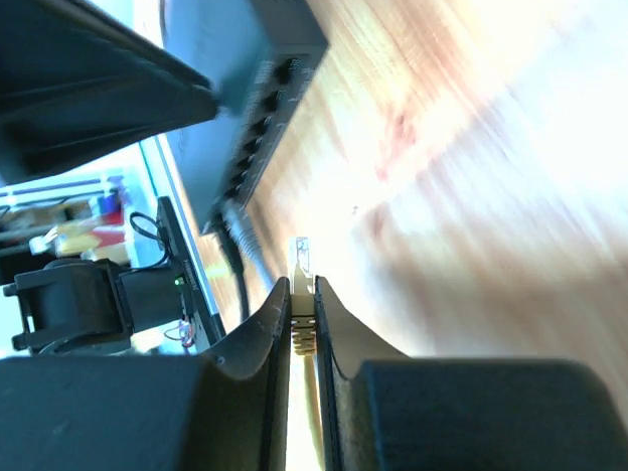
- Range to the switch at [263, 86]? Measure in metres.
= 0.144
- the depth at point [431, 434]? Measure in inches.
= 1.2
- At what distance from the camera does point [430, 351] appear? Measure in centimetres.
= 13.2
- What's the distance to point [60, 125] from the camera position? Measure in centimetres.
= 14.1
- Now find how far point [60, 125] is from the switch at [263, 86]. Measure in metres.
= 0.076
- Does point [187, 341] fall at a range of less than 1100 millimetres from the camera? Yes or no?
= Yes
